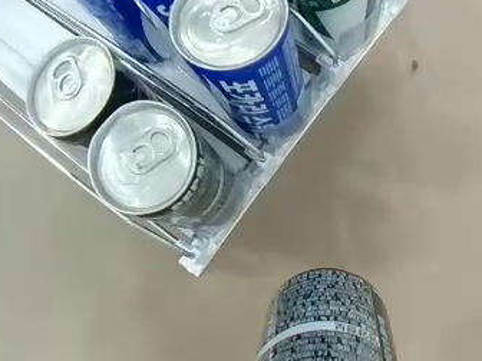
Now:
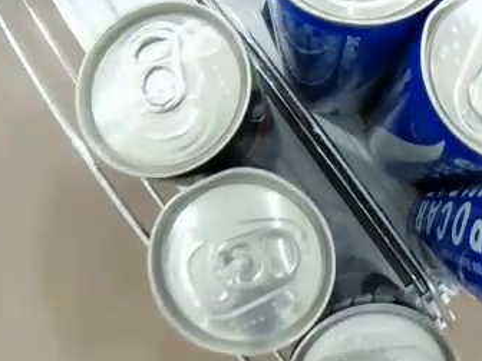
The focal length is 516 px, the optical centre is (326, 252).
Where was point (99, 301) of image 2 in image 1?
[54, 252]
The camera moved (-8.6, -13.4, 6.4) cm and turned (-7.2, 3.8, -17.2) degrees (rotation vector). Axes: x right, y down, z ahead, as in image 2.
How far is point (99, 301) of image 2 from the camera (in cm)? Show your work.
Same point in image 1: (54, 252)
Lens distortion: too large to triangulate
Estimated depth ~ 26.7 cm
